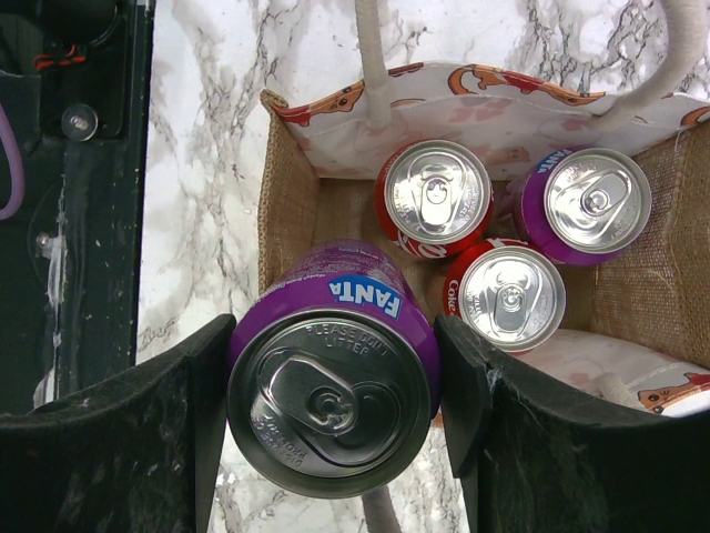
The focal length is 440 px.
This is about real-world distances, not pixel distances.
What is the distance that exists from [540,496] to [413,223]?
0.545ft

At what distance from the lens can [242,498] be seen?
345 millimetres

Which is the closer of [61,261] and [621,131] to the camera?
[621,131]

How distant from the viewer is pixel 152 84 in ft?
1.15

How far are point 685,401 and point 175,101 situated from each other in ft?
1.25

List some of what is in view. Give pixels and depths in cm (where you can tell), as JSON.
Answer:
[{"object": "canvas bag", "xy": [291, 194]}, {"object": "Fanta can", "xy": [333, 322], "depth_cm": 11.2}]

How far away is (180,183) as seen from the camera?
0.35 metres

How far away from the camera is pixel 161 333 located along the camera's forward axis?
0.35 meters

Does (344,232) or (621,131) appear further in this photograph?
(344,232)

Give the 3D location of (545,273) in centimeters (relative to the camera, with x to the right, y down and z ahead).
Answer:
(9.5, 0.3, 22.0)

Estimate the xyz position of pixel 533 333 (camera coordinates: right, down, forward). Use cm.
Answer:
(8.9, 3.3, 22.1)

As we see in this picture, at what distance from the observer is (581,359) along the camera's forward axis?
25.3 cm

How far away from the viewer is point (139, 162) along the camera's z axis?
1.159 feet

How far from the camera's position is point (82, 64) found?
0.35 metres

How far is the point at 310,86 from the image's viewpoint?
1.130 ft

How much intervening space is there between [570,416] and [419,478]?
0.31 m

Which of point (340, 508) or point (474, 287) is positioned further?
point (340, 508)

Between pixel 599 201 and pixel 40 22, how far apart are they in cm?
38.4
